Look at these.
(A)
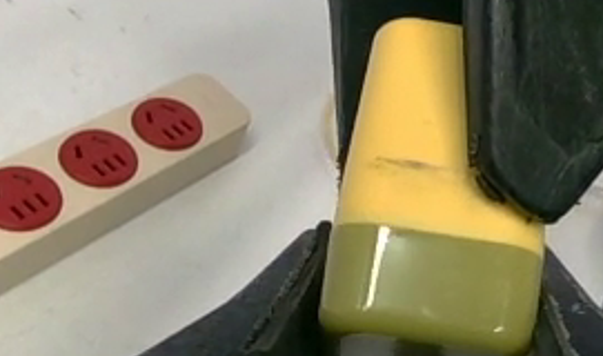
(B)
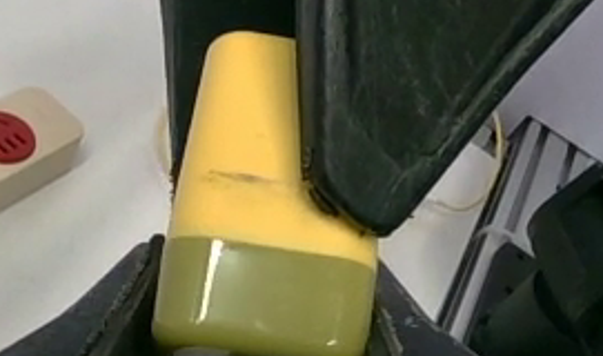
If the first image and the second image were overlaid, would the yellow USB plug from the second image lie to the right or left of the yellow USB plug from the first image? left
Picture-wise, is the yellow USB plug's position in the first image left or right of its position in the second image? right
